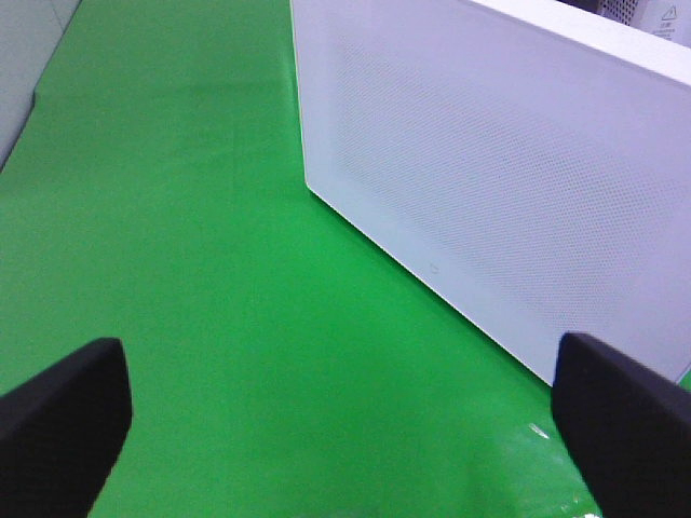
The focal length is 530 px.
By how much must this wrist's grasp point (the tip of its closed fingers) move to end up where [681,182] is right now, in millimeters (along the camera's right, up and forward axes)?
(151, 55, 120)

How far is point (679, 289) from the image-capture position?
26.9 cm

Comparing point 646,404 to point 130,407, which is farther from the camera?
point 130,407

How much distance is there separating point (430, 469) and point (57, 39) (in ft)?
2.541

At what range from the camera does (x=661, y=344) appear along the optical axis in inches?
11.65

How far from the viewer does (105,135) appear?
2.077 feet

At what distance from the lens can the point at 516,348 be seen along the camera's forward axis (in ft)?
1.331

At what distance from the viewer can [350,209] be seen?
19.75 inches

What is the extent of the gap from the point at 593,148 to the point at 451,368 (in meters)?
0.214

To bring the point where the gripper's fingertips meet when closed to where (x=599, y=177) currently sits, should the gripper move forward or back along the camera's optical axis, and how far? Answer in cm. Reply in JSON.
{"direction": "forward", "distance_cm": 15.2}

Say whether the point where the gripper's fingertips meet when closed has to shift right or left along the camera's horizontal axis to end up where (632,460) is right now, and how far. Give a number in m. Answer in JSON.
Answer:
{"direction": "right", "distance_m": 0.050}

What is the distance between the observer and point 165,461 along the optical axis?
1.223 ft

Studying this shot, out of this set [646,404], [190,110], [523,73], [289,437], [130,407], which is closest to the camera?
[646,404]

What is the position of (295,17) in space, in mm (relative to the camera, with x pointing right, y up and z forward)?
(-37, 168, 413)

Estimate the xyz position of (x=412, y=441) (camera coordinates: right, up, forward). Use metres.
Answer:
(0.049, -0.146, 0.378)

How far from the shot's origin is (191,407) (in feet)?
1.310

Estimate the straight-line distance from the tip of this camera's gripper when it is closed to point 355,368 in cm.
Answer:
30.6

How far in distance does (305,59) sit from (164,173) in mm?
235

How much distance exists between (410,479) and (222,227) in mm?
290

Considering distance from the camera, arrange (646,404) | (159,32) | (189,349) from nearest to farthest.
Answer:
(646,404) → (189,349) → (159,32)

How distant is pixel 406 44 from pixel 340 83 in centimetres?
8.8

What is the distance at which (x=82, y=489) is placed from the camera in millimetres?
101

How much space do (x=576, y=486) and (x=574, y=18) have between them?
0.289 meters

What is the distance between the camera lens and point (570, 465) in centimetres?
36.5

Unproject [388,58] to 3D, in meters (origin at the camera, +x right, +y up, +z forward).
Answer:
(0.029, 0.116, 0.352)
